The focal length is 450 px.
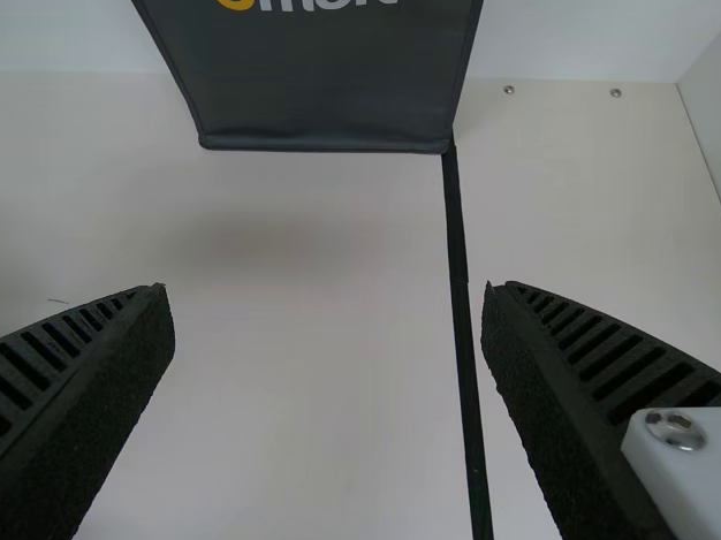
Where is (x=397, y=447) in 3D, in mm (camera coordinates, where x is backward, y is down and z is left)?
(-405, 159, -33)

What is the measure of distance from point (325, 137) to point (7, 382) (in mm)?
487

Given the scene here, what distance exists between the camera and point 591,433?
0.225 ft

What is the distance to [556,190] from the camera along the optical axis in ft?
1.707

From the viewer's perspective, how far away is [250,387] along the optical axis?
42.5cm

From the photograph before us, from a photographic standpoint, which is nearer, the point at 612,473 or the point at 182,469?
the point at 612,473

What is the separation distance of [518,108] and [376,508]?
0.487 metres

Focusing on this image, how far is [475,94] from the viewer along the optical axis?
1.901 feet

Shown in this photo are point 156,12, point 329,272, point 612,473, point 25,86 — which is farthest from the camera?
point 25,86

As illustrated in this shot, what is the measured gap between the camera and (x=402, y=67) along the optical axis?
0.435 m

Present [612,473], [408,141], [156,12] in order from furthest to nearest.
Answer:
[408,141] → [156,12] → [612,473]

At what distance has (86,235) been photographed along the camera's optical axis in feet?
1.606

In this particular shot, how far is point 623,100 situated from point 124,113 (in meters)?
0.636

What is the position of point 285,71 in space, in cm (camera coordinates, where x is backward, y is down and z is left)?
(-43.9, -19.4, 7.4)

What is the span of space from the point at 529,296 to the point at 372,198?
0.417 meters

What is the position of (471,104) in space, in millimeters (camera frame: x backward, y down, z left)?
(-573, -211, -142)

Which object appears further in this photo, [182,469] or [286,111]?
[286,111]

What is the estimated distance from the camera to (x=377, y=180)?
523mm

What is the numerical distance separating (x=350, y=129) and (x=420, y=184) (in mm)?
103

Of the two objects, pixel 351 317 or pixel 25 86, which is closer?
pixel 351 317

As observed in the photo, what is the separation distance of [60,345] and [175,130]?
529 millimetres

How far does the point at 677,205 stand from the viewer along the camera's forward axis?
0.514 metres

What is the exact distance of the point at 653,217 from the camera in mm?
507
